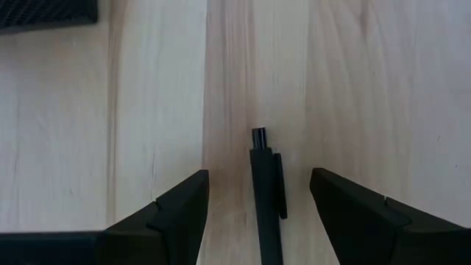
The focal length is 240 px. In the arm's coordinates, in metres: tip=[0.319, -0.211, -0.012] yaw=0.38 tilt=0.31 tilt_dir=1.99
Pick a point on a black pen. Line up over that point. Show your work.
Black pen: at (266, 199)
Spot straight below the gripper: (259, 176)
Error right in the picture ≈ 0.004 m
Error up in the picture ≈ -0.010 m
Picture right, in the arm's axes = (cos(yaw), sin(yaw)) = (cos(0.38), sin(0.38)) = (0.929, 0.371)
Picture up, in the arm's axes = (-sin(yaw), cos(yaw)) = (-0.371, 0.929)
Move = error right * picture right + error up * picture up = 0.004 * (0.929, 0.371) + (-0.010) * (-0.371, 0.929) = (0.007, -0.008) m
Goal = tip + move = (0.319, -0.211) + (0.007, -0.008) = (0.326, -0.219) m
Distance to move = sqrt(0.007^2 + (-0.008)^2) = 0.011 m
Already lined up (within 0.02 m)? 0.011 < 0.02, so yes
